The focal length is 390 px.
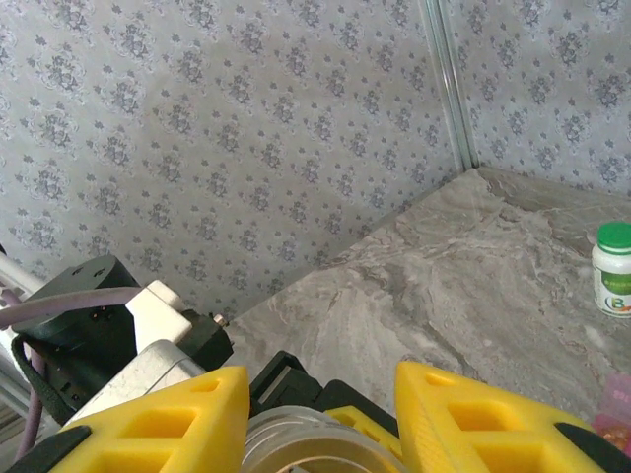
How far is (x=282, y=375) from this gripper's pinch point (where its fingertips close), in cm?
10.1

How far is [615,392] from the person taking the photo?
0.38 metres

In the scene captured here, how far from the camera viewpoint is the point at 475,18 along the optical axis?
2.286 feet

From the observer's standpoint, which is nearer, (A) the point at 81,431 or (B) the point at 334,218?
(A) the point at 81,431

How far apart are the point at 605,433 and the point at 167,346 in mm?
413

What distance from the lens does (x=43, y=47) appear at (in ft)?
1.81

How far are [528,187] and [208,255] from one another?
624mm

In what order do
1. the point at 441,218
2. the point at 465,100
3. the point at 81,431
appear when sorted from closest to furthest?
1. the point at 81,431
2. the point at 441,218
3. the point at 465,100

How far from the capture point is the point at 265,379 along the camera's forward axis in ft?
0.60

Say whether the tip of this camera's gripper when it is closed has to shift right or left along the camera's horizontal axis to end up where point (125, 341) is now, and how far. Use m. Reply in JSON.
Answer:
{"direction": "left", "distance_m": 0.097}

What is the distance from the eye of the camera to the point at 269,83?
688 millimetres

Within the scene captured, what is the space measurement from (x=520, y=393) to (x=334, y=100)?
0.58 metres

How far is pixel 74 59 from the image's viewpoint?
570mm

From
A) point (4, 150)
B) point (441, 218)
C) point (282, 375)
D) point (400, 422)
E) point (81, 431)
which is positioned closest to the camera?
point (81, 431)

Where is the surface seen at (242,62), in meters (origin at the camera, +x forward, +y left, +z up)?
(0.660, 0.129, 0.301)

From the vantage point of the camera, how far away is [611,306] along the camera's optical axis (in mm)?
439

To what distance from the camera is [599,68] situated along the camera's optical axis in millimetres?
552

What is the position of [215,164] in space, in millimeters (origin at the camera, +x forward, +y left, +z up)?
(699, 184, 133)

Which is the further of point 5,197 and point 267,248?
point 267,248

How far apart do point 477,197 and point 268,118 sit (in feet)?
1.42

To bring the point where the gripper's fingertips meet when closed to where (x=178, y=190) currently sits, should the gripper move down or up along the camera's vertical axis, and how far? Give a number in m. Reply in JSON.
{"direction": "up", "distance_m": 0.119}

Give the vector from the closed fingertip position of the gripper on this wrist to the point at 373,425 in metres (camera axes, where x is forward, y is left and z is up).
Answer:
(0.061, -0.022, -0.040)

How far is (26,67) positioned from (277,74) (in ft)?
1.24

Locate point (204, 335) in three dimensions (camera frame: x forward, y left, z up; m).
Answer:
(0.138, 0.040, -0.035)

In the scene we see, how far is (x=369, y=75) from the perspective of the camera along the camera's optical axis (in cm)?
75.6

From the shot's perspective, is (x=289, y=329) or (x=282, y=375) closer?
(x=282, y=375)

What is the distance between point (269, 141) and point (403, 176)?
32.2 cm
